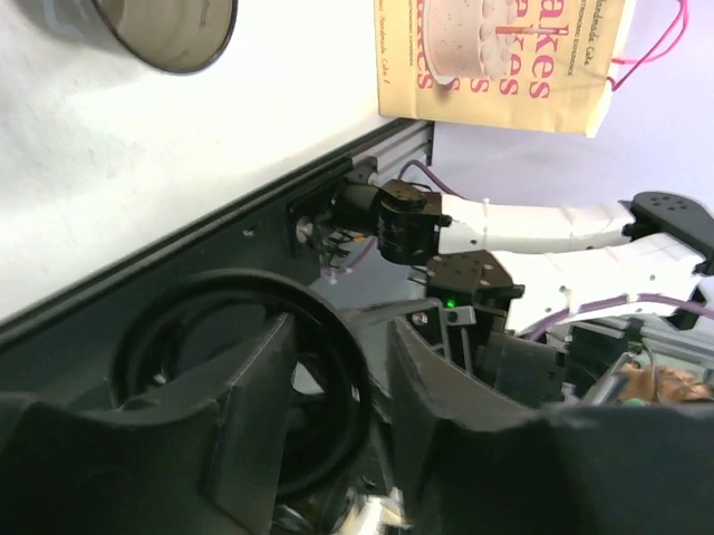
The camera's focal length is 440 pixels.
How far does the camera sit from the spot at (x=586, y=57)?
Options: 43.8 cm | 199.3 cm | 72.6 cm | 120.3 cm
43.8 cm
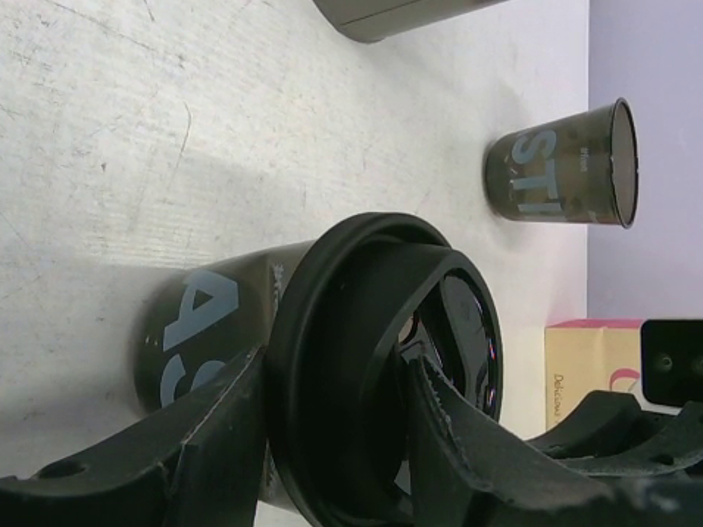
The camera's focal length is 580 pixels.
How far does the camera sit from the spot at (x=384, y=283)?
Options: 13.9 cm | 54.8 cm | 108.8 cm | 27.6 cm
13.9 cm
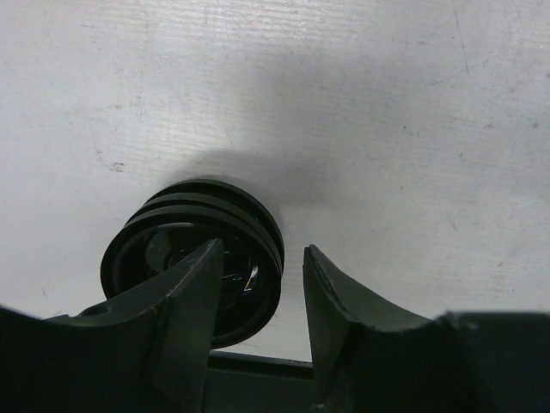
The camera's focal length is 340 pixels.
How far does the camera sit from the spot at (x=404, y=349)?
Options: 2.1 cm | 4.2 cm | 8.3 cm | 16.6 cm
4.2 cm
